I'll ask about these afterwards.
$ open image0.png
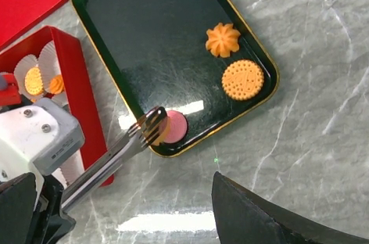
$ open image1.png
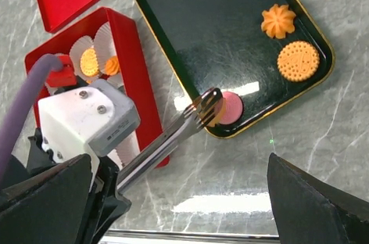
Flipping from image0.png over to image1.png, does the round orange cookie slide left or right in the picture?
right
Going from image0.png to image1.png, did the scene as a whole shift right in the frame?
yes
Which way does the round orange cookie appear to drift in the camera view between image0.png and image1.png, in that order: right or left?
right
